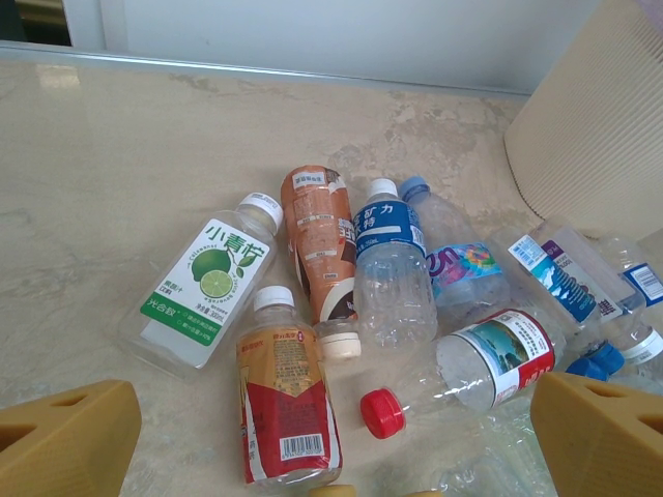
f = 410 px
If a cloth is pulled across the picture starting from the left edge, which gets covered first: the lime-labelled bottle at pixel <178, 323> or the red cap at pixel <383, 414>?
the lime-labelled bottle
Passing an item from the spot of the lime-labelled bottle at pixel <178, 323> to the spot of the red cap at pixel <383, 414>, which image direction does it move: right or left?
right
